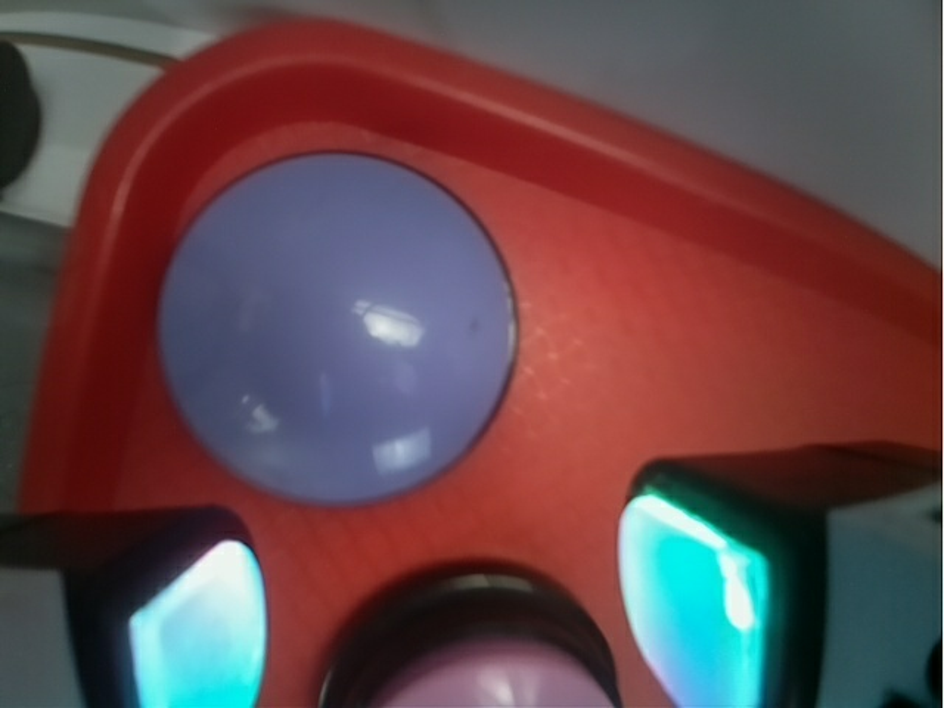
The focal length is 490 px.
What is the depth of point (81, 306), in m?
0.110
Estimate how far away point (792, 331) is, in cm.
15.4
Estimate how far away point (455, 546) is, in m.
0.140
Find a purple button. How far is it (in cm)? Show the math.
Location: (337, 326)
Edges: (234, 471), (437, 186)
Apparent size = √((437 − 234)² + (471 − 186)²) = 350 px
Physical size ≈ 7.3 cm
Distance = focal length × physical size / apparent size = 490 × 7.3 / 350 = 10.2 cm
